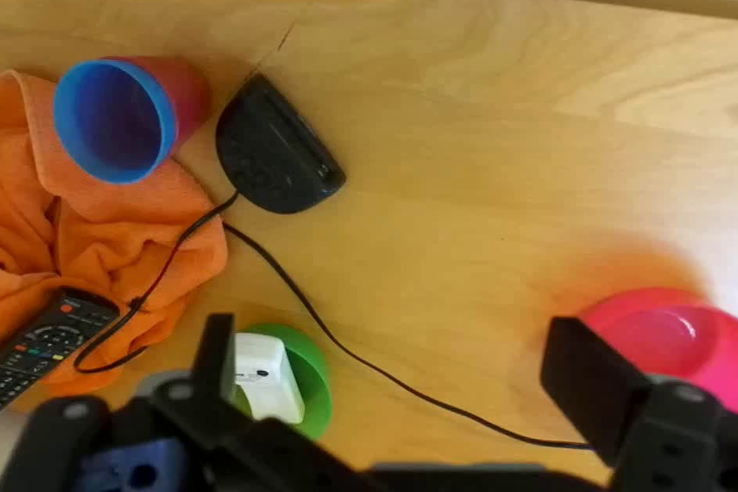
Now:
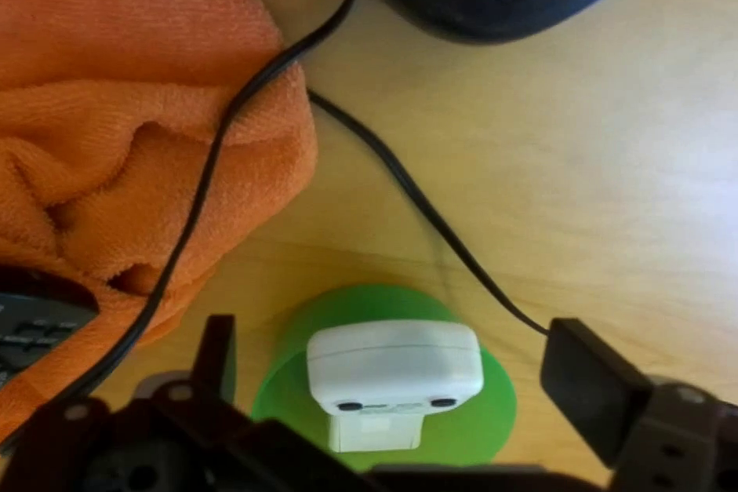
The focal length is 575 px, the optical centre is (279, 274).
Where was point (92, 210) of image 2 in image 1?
[125, 274]
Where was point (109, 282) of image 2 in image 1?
[126, 303]
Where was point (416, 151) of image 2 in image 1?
[282, 256]
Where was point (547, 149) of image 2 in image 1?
[344, 258]
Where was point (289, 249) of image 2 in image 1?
[229, 300]
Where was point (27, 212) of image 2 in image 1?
[100, 273]
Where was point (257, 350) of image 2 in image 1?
hidden
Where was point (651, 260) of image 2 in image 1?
[419, 322]
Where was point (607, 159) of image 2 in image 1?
[376, 265]
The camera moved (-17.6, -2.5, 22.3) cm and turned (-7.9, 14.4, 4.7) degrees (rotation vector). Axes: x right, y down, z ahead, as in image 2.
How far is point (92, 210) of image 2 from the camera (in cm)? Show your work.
In image 1: (125, 274)
Lens distortion: small
With the camera's turn undone = (125, 274) rotated by (7.9, -14.4, -4.7) degrees = (-50, 210)
Disparity in x = -50 - 92 = -142 px
Pixels from centre = -50 - 279 = -329 px
Depth = (focal length * move right - pixels from centre * move ahead) / disparity = (575 * (-17.6) - (-329) * 22.3) / (-142) = (-10120 - (-7336.7)) / (-142) = -2783.3 / (-142) = 19.6 cm
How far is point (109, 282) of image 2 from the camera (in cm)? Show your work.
In image 1: (126, 303)
Lens distortion: small
With the camera's turn undone = (126, 303) rotated by (7.9, -14.4, -4.7) degrees = (-44, 242)
Disparity in x = -44 - 109 = -153 px
Pixels from centre = -44 - 279 = -323 px
Depth = (focal length * move right - pixels from centre * move ahead) / disparity = (575 * (-17.6) - (-323) * 22.3) / (-153) = (-10120 - (-7202.9)) / (-153) = -2917.1 / (-153) = 19.1 cm
